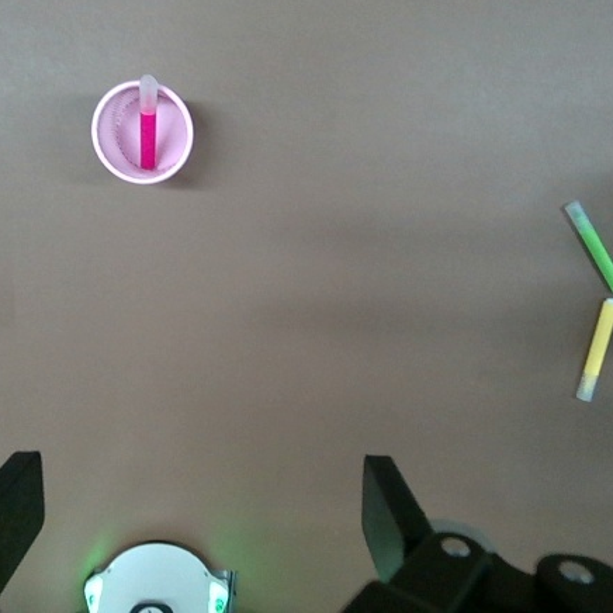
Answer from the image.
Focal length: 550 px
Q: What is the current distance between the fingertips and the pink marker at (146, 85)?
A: 0.378m
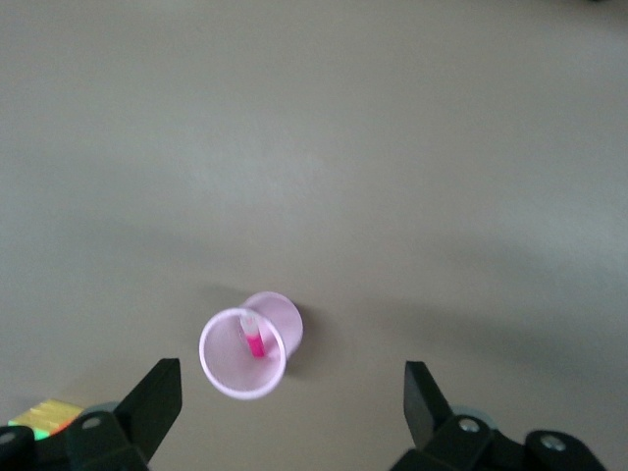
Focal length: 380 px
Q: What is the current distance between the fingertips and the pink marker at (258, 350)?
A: 0.296m
